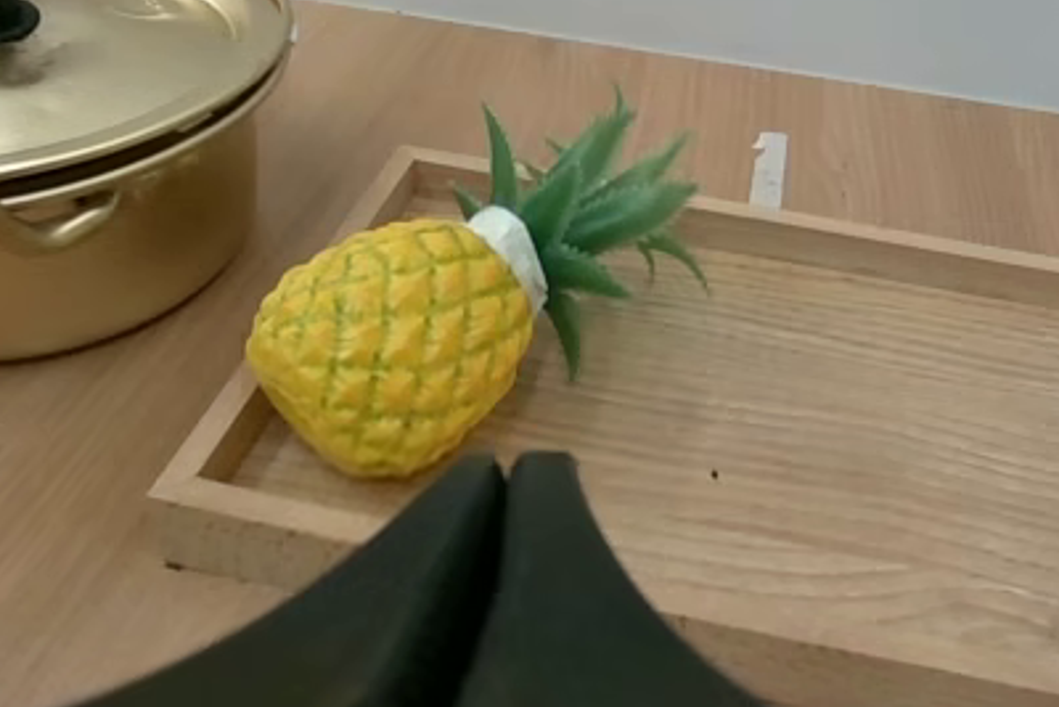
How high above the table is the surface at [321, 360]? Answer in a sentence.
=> It's 2.2 inches up.
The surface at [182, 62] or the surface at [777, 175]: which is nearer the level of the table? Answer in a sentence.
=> The surface at [777, 175] is lower.
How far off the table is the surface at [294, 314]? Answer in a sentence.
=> It's 2.4 inches up.
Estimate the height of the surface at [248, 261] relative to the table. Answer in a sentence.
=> It's 0.0 inches up.
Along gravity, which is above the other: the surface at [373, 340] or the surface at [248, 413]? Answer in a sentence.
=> It's the surface at [373, 340].
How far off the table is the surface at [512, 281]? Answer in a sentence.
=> Its height is 2.1 inches.
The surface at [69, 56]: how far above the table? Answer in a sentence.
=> Its height is 2.9 inches.
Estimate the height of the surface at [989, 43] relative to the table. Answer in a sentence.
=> It's 1.1 inches up.
